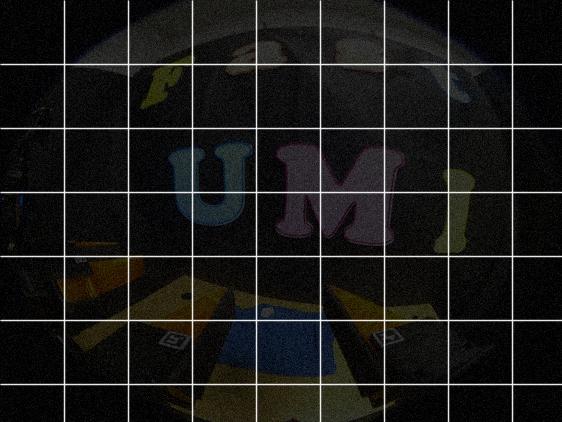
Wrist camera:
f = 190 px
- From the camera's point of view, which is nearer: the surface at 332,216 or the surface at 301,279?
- The surface at 332,216
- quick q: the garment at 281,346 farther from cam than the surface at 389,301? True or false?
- False
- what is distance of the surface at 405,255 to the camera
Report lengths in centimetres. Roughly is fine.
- Approximately 47 centimetres
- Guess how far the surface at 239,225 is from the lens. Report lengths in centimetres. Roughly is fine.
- Approximately 61 centimetres
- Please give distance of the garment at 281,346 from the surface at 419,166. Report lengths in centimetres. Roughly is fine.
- Approximately 69 centimetres
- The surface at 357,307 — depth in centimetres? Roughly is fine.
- Approximately 10 centimetres
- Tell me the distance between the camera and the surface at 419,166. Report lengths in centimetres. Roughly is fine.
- Approximately 41 centimetres
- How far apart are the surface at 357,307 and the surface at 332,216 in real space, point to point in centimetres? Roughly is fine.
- Approximately 43 centimetres
